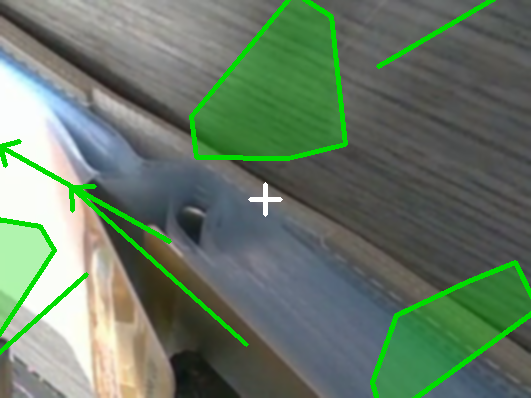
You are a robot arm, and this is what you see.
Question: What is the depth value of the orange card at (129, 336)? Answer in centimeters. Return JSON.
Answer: {"value_cm": 14.4}

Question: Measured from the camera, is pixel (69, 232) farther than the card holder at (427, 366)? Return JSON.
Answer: {"value": true}

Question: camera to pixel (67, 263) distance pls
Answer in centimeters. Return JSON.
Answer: {"value_cm": 16.7}

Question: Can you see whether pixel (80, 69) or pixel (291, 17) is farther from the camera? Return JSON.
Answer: {"value": "pixel (80, 69)"}

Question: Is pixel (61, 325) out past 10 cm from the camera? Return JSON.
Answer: {"value": true}

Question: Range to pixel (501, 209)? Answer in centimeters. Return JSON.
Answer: {"value_cm": 10.0}

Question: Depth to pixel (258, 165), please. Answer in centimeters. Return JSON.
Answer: {"value_cm": 12.3}

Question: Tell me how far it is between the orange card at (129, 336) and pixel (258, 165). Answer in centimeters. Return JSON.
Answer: {"value_cm": 4.2}

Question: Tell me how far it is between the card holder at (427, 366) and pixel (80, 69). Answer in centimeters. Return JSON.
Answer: {"value_cm": 7.1}

